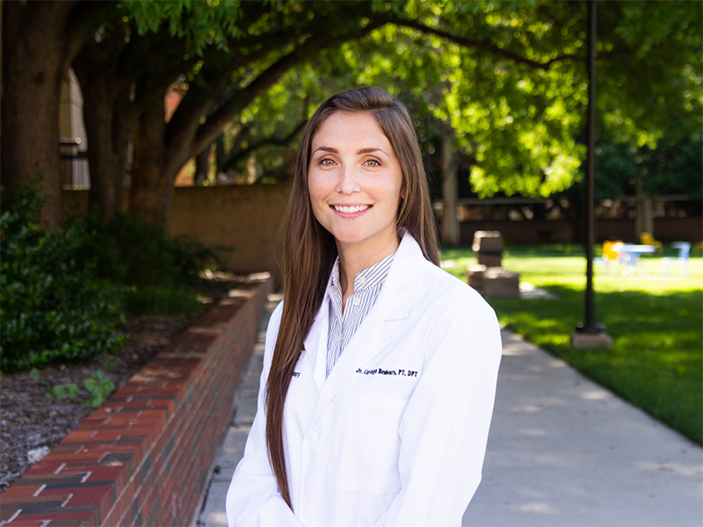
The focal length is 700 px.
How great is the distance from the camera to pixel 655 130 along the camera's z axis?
1360cm

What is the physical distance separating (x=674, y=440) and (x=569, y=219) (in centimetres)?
3738

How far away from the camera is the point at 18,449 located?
327cm

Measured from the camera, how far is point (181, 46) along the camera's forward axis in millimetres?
8031

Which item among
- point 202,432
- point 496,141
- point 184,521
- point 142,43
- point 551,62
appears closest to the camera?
point 184,521

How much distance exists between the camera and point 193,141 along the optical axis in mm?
10914

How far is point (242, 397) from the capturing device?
684cm

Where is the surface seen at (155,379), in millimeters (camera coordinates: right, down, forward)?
(-1130, 673, 4035)

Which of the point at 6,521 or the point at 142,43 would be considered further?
the point at 142,43

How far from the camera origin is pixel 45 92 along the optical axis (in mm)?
6320

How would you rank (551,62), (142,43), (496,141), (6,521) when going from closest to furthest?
(6,521)
(142,43)
(551,62)
(496,141)

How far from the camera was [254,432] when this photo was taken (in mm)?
2107

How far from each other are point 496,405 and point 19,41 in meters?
5.46

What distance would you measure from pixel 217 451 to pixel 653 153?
3804cm

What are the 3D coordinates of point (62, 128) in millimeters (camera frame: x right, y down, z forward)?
(-6728, -3144, 16266)

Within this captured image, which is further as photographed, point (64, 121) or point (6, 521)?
point (64, 121)

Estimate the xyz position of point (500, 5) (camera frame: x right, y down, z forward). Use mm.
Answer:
(1827, -3164, 8562)

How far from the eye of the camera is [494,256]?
16156 millimetres

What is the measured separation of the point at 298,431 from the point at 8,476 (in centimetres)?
171

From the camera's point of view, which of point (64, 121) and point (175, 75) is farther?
point (64, 121)

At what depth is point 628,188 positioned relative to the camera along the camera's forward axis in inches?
1615

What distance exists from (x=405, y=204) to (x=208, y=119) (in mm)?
9589

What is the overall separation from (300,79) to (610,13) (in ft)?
36.2
